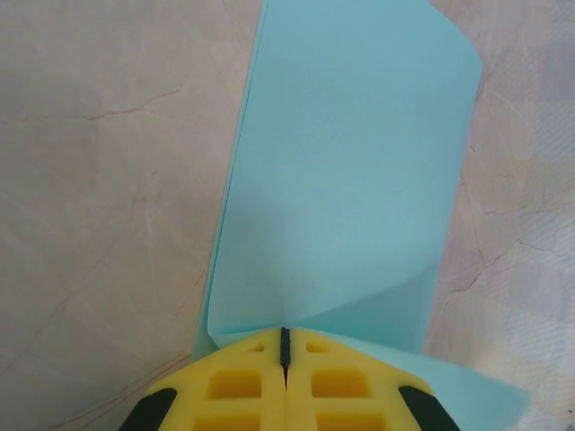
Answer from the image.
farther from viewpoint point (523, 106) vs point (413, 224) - Point (523, 106)
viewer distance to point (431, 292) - 138 millimeters
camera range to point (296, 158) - 87 millimeters
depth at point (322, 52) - 87 millimeters
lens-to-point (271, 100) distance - 80 millimeters
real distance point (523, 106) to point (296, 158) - 136 millimeters
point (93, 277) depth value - 65 millimeters
